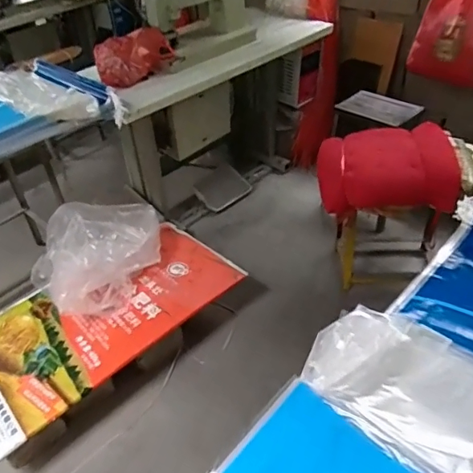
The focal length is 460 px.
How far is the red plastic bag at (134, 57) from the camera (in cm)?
186.6
